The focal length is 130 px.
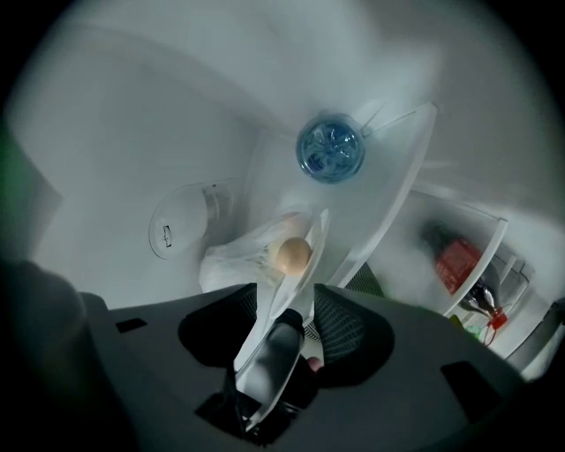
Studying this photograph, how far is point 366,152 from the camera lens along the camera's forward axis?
11.6 cm

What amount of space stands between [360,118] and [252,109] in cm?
15.7

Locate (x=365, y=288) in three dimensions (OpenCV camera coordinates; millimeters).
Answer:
(163, 129, 225)

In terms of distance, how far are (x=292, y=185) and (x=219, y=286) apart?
27.9 cm

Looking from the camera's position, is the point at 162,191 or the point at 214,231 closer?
the point at 162,191

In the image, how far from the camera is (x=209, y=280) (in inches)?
8.64

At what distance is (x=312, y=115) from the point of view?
13.9cm

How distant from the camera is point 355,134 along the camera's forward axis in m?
0.109

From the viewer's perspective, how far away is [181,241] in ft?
0.597

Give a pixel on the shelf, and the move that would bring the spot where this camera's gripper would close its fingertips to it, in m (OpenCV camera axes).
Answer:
(389,203), offset (0.072, -0.065, -0.038)

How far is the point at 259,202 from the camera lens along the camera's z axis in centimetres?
36.4

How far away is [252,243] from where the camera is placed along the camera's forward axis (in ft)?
0.965

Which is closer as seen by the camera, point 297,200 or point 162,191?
point 162,191

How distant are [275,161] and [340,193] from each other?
180 mm

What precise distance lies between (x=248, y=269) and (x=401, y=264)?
419mm

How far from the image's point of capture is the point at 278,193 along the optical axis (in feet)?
1.130

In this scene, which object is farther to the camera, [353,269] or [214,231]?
[214,231]

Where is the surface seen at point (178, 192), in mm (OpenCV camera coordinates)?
(-142, -43, 154)
